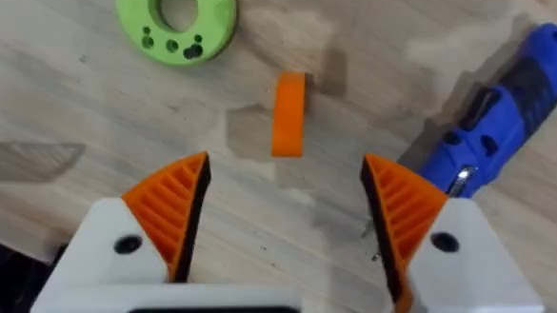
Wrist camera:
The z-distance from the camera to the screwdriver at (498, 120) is twenty-five centimetres.
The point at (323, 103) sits twenty-nine centimetres from the camera.
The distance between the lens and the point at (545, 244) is thirty-three centimetres.
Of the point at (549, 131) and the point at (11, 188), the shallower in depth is the point at (549, 131).
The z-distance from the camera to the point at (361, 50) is twenty-eight centimetres.
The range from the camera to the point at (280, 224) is thirty-four centimetres.
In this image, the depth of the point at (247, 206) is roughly thirty-four centimetres.
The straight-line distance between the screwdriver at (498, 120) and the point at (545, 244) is sixteen centimetres.
